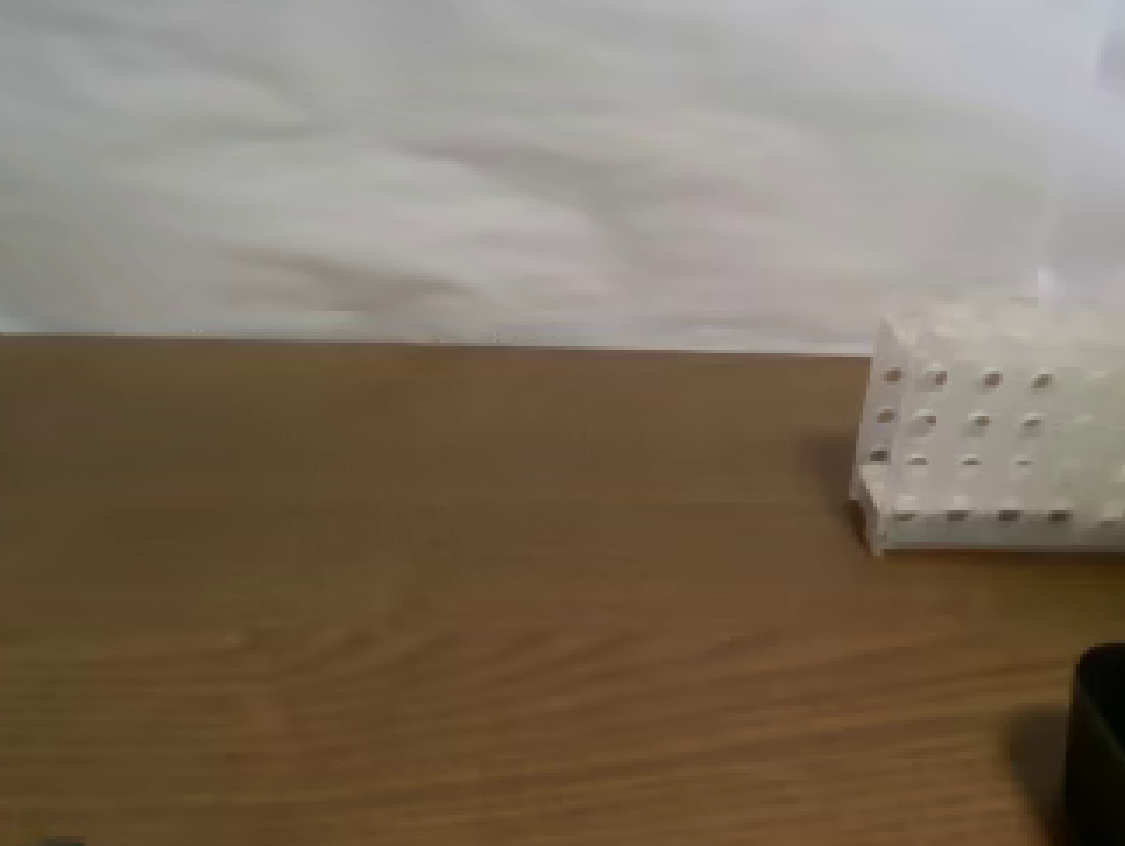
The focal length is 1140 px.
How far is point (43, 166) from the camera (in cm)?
56.6
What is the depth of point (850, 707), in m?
0.388
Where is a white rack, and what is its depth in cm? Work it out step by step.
Location: (1091, 435)
Endpoints: (1096, 551), (1101, 313)
Span in the image = √((1101 - 1096)² + (551 - 313)²) = 238 px
True span ≈ 10.1 cm
Depth = focal length × true span / span in the image = 1140 × 10.1 / 238 = 48.4 cm
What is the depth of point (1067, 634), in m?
0.433
